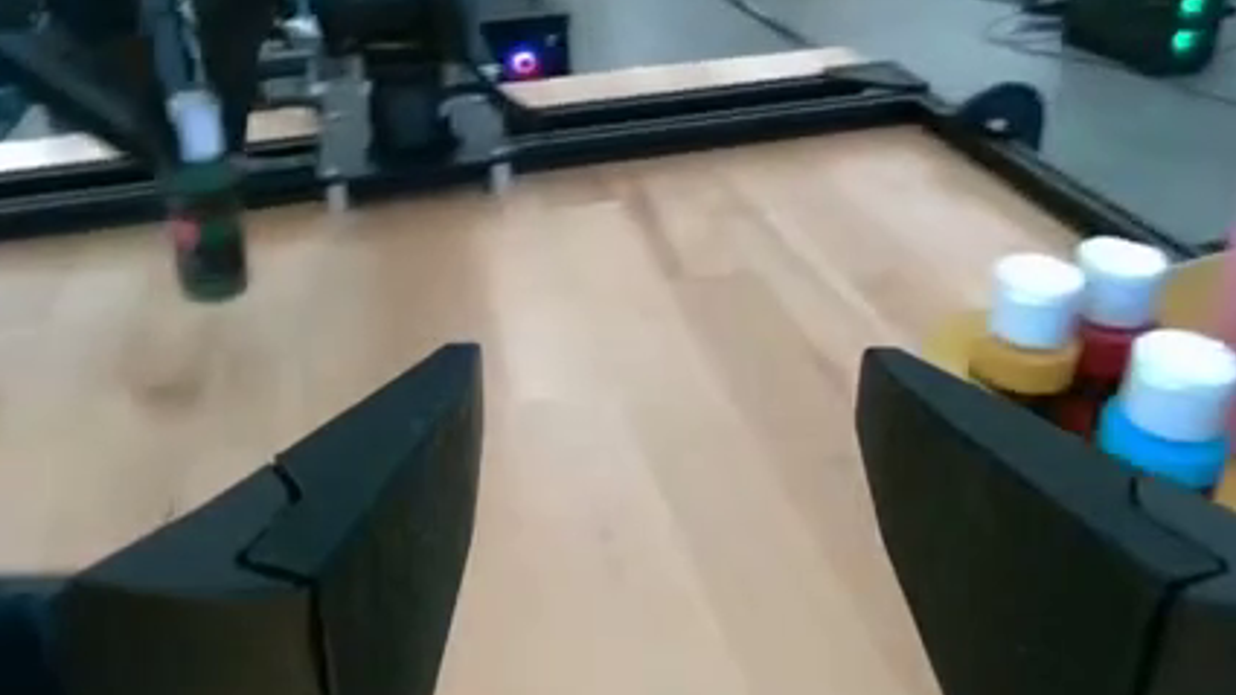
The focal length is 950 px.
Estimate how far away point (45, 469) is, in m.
0.40
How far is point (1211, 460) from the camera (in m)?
0.27
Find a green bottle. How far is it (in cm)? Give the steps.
Position in the image: (205, 178)
Opposite edges: (197, 90), (211, 302)
Size in the image = sqrt((211 - 197)^2 + (302 - 90)^2) = 212 px
Actual size ≈ 10.0 cm
Depth = focal length * actual size / size in the image = 950 * 10.0 / 212 = 44.8 cm
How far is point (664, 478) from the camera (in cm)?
37.9
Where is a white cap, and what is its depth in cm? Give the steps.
Position in the image: (1039, 286)
Opposite edges: (1023, 348), (1043, 257)
Size in the image = sqrt((1043 - 1023)^2 + (348 - 257)^2) = 93 px
Actual size ≈ 3.1 cm
Depth = focal length * actual size / size in the image = 950 * 3.1 / 93 = 31.7 cm
